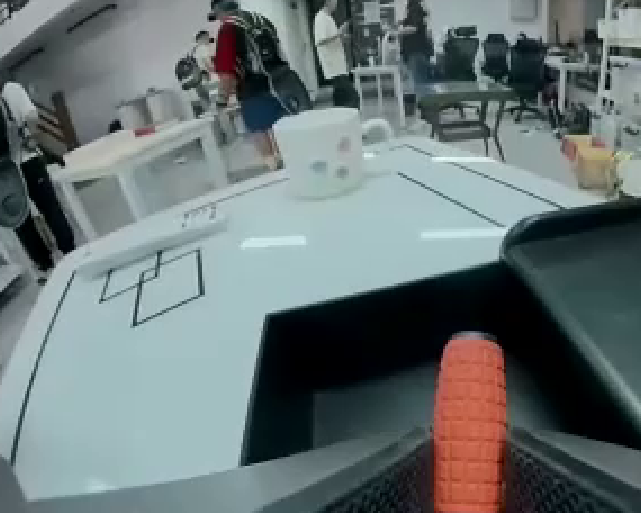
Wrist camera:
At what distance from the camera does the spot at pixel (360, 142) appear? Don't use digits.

Forty centimetres.

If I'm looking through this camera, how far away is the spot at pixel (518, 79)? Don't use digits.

Three hundred eighty-one centimetres.

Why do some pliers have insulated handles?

The insulation helps protect the user from electric shock.

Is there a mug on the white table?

Yes, there is

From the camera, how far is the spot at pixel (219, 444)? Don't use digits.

Nineteen centimetres.

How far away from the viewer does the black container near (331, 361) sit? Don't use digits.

Eighteen centimetres.

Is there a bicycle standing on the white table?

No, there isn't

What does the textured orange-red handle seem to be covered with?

Rubber or soft plastic

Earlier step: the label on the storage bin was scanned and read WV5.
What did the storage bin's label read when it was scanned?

WV5

